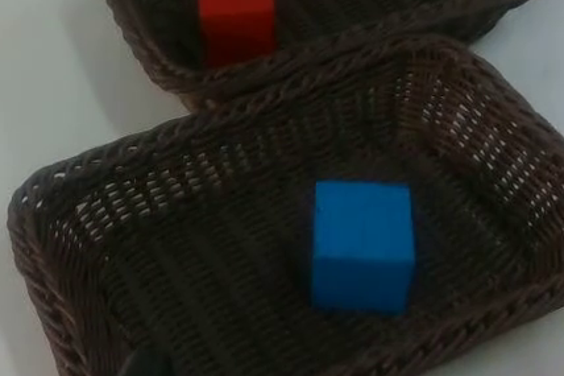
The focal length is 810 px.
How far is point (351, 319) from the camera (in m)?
0.44
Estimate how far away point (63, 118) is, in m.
0.56
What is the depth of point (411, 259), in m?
0.40
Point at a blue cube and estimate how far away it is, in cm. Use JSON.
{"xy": [364, 240], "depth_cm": 40.8}
